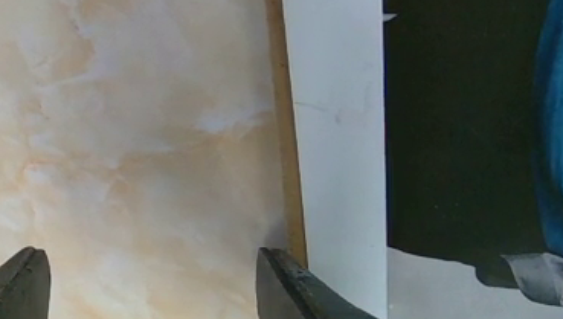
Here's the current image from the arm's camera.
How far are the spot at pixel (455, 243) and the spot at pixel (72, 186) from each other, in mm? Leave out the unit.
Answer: 89
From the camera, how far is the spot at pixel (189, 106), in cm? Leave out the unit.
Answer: 13.7
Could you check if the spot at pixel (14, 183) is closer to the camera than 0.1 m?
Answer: no
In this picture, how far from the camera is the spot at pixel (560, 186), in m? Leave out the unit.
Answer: 0.120
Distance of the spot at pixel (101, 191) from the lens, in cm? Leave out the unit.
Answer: 15.7
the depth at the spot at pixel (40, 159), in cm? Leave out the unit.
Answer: 15.8
